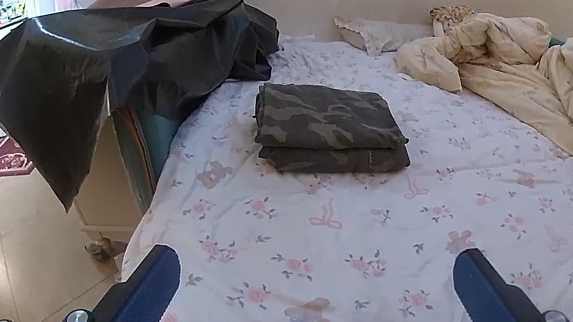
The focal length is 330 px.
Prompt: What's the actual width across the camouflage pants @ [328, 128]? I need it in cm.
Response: 23.8 centimeters wide.

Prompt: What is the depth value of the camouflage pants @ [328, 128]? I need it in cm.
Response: Around 51.9 centimeters.

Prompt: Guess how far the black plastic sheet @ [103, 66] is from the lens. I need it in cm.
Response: Around 35.8 centimeters.

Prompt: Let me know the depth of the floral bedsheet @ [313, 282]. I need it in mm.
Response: The depth is 354 millimeters.

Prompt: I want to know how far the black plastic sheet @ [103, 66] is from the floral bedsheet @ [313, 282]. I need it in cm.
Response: Straight line: 39.0 centimeters.

